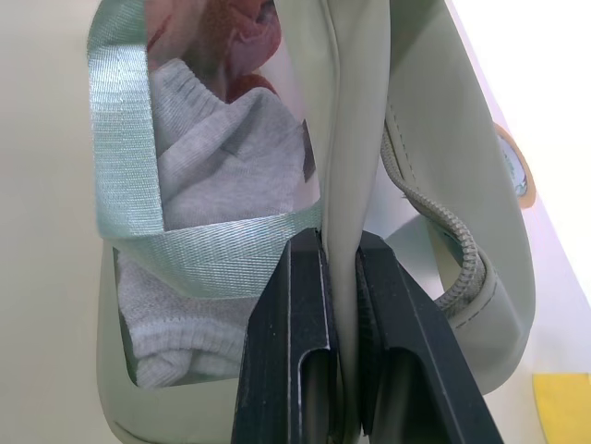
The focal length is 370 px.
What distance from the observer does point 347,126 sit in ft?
0.27

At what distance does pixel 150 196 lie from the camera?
117 mm

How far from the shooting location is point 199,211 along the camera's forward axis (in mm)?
130

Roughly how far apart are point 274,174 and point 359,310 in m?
0.09

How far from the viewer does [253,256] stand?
0.10 m

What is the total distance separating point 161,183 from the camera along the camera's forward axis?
127 millimetres

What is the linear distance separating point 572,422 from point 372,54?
35.0 cm

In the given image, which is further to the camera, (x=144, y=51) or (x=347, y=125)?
(x=144, y=51)

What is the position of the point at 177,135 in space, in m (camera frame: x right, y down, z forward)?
(-0.042, -0.032, 0.137)

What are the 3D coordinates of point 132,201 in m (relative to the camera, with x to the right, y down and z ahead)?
(-0.050, -0.007, 0.116)

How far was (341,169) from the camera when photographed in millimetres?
80

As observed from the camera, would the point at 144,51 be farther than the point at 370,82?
Yes

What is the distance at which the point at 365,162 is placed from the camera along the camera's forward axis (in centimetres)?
8.1

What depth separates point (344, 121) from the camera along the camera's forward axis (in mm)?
84

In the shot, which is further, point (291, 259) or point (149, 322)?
point (149, 322)

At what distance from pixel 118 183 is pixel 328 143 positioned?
2.84 inches

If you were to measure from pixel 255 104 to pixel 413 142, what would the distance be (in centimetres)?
6.6

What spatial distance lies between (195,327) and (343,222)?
0.07 m

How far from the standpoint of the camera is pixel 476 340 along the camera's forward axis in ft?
0.28

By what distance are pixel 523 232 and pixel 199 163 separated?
0.12 metres

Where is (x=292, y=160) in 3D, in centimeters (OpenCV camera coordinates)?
(0.1, -2.5, 15.2)
